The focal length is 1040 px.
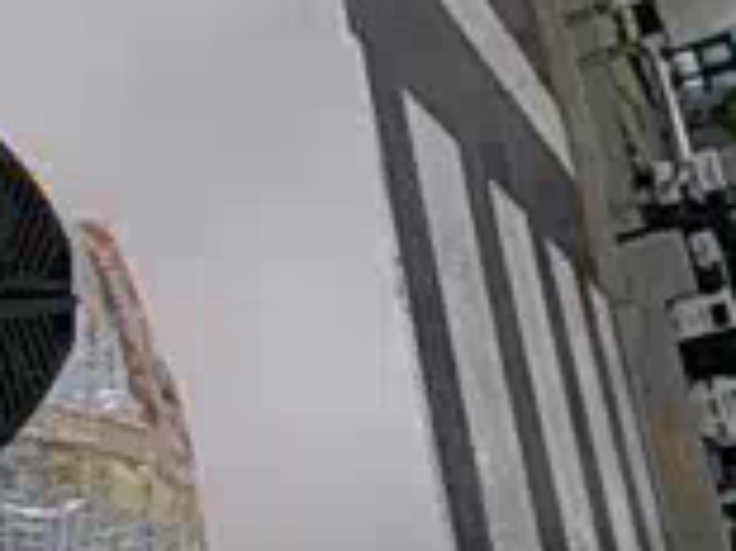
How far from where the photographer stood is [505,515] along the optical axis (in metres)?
3.313

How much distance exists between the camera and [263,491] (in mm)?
424

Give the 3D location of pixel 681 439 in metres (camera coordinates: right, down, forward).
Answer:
(2.207, 1.154, 7.184)

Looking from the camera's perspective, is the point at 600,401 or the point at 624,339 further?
the point at 624,339

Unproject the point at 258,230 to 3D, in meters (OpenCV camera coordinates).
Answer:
(-0.051, -0.021, 0.490)

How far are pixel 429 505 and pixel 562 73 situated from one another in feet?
22.084

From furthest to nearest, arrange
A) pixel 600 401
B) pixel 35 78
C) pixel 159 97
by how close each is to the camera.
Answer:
1. pixel 600 401
2. pixel 159 97
3. pixel 35 78

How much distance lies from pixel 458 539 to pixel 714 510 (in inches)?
197.32

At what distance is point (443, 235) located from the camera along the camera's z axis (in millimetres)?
3578

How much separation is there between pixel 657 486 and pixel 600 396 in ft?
4.205

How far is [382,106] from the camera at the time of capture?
10.920 feet

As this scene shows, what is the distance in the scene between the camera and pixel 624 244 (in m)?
6.784

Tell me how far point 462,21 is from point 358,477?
4.618 meters

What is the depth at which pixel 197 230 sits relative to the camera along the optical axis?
17.37 inches

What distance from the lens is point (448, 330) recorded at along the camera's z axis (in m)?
3.315

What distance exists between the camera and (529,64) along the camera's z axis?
6.443 metres

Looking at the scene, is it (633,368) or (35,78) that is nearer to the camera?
(35,78)

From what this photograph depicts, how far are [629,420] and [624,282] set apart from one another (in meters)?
1.119

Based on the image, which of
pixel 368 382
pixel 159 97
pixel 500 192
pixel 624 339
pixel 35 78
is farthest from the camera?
pixel 624 339

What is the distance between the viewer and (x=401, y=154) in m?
3.375

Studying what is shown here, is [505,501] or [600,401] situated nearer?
[505,501]

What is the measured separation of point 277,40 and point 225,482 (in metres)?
0.283

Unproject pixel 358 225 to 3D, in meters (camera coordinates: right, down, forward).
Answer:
(-0.005, -0.029, 0.606)
